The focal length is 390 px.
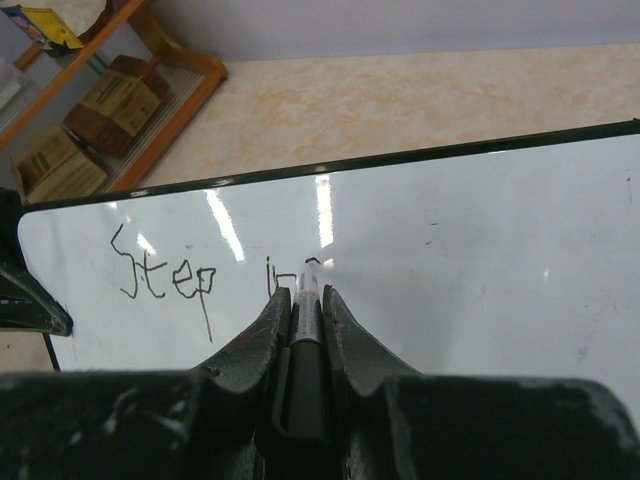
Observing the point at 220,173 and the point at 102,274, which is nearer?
the point at 102,274

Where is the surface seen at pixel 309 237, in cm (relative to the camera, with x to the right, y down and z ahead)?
(-0.6, -0.3, 22.5)

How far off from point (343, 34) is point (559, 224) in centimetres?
48.9

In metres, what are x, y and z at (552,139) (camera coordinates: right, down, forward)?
(0.104, -0.047, 0.174)

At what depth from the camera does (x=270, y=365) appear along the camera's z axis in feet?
0.265

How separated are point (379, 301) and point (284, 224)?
0.229 feet

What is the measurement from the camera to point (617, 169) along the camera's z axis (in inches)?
6.63

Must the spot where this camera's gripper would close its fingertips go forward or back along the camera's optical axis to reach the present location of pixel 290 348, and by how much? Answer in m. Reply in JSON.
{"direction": "back", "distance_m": 0.050}

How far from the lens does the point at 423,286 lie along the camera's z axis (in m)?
0.211

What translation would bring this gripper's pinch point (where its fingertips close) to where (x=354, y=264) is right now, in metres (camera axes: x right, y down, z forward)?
(0.023, -0.008, 0.071)

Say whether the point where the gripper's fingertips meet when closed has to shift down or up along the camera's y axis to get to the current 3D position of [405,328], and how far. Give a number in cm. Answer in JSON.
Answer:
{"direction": "down", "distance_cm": 2.8}

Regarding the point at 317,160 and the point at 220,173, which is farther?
the point at 220,173

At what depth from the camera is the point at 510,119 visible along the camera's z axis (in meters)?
0.432

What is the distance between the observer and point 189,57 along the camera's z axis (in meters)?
0.650

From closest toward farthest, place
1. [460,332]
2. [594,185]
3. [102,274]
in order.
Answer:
1. [594,185]
2. [460,332]
3. [102,274]

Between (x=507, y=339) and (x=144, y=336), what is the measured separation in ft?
0.786

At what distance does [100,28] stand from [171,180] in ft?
0.716

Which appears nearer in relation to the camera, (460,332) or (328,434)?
(328,434)

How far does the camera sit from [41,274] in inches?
11.87

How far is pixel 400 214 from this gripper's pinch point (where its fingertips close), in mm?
80

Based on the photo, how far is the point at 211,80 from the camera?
0.625 metres

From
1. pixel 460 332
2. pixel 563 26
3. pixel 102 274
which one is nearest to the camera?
pixel 460 332

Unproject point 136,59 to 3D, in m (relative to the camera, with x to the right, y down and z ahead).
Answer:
(-0.291, -0.292, 0.616)

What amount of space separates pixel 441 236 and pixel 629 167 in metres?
0.084

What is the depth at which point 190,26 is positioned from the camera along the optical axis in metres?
0.652

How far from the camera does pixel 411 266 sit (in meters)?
0.211
